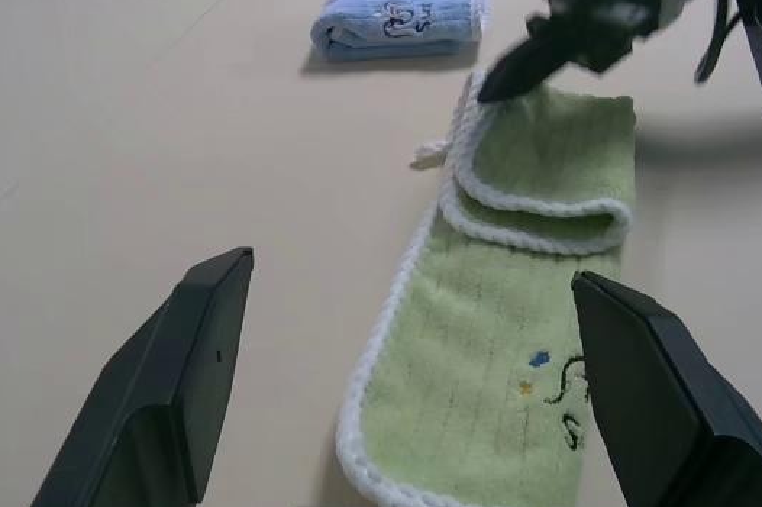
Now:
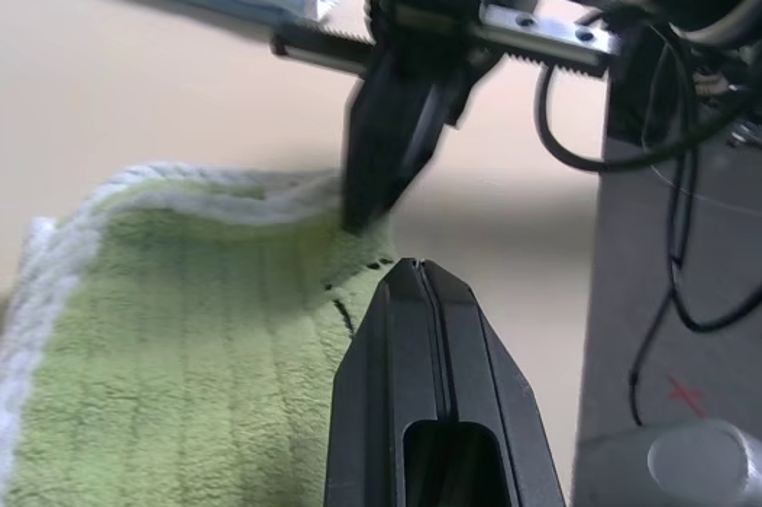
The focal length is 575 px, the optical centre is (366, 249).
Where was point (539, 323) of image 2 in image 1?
[758, 220]
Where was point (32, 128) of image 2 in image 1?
[333, 187]
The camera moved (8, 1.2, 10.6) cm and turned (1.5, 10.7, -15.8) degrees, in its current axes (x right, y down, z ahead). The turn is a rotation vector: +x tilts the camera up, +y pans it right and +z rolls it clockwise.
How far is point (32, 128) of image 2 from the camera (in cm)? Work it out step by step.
Match in image 1: (333, 187)
Lens distortion: small
Without the rotation = (333, 187) rotated by (-1.5, -10.7, 15.8) degrees = (241, 179)
Disparity in x = 241 - 32 = 209 px
Pixels from centre = 241 - 366 = -125 px
Depth = (focal length × move right - pixels from centre × move ahead) / disparity = (575 × 8 - (-125) × 10.6) / 209 = (4600 - (-1325)) / 209 = 5925 / 209 = 28.3 cm
